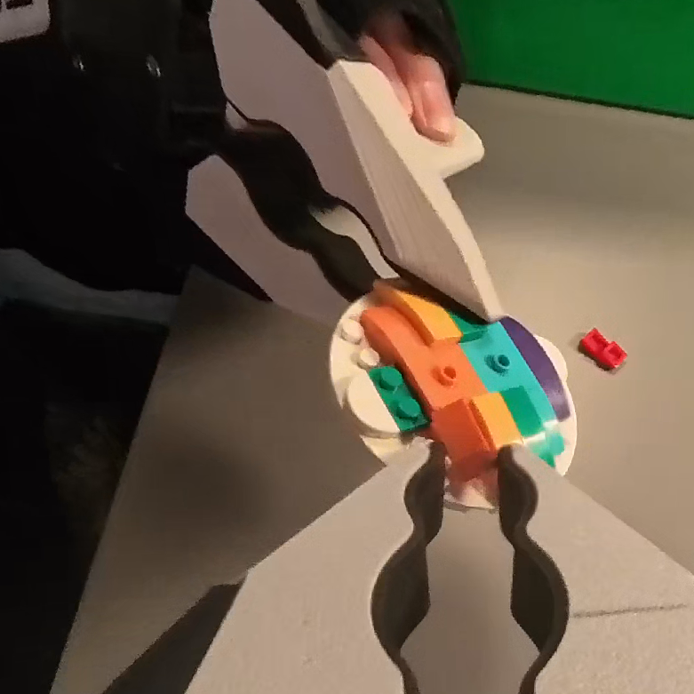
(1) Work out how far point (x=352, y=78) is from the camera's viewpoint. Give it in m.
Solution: 0.178 m
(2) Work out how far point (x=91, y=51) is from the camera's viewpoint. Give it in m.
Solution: 0.242 m
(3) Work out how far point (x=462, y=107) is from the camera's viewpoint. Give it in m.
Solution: 0.343 m
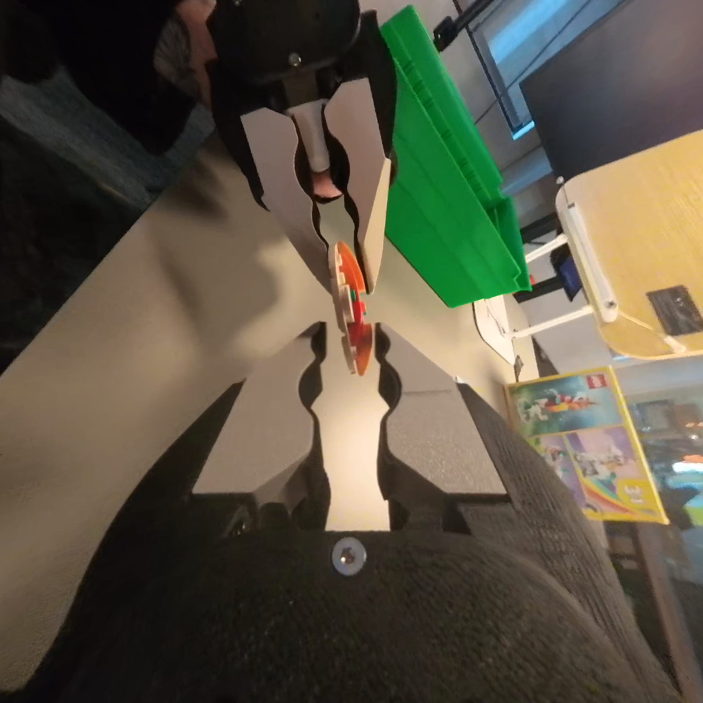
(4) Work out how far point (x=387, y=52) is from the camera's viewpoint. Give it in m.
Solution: 0.143 m
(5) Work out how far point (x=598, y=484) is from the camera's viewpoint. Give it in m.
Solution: 0.373 m
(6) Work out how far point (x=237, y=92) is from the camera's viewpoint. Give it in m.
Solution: 0.147 m
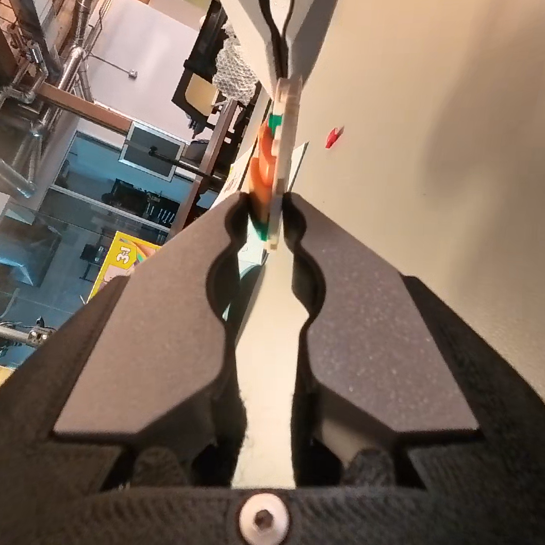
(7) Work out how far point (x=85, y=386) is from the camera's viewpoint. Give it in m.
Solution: 0.072 m
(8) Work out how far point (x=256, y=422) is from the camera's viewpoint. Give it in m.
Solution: 0.279 m
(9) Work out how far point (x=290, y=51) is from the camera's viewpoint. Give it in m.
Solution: 0.148 m
